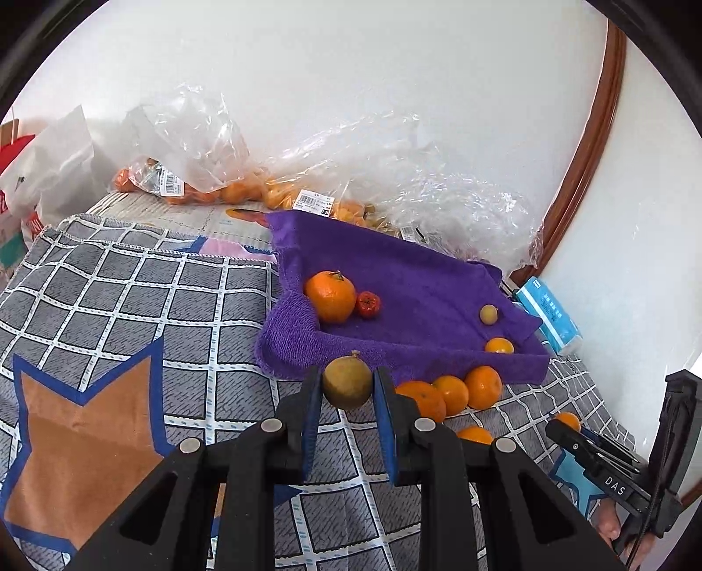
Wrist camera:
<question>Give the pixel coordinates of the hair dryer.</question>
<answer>This photo doesn't show any hair dryer.</answer>
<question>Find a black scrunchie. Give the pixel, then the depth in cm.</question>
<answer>This photo doesn't show any black scrunchie.</answer>
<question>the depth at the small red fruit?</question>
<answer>I'd say 23.7 centimeters.</answer>
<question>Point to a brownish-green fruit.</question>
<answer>(347, 383)</answer>
